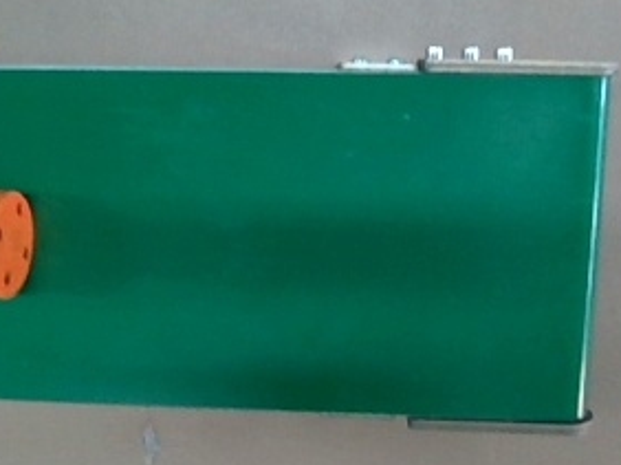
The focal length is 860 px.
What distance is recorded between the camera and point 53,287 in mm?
377

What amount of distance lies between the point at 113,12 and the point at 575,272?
253 millimetres

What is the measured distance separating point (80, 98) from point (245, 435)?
8.10 inches

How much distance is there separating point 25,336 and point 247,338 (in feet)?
0.329

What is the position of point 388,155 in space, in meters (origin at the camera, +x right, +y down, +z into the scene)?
(0.033, -0.032, 0.356)

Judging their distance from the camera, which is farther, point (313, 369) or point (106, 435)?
point (106, 435)

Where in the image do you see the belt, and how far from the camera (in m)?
[260, 234], 0.366 m

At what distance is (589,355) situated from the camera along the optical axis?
37.3 cm

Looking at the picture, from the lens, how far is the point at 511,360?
1.217ft

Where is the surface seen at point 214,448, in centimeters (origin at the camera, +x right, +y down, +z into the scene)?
(-5.2, 11.6, 46.6)

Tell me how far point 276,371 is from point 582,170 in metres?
0.156

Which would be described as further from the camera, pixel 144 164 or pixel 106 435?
pixel 106 435

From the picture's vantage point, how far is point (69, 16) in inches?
16.66

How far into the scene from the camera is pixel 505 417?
0.376 metres

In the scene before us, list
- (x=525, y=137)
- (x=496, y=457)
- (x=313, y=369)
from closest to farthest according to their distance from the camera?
1. (x=525, y=137)
2. (x=313, y=369)
3. (x=496, y=457)

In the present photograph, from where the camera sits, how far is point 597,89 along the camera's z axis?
0.347 metres

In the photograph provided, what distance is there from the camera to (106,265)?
373 millimetres

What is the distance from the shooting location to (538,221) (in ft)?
1.176
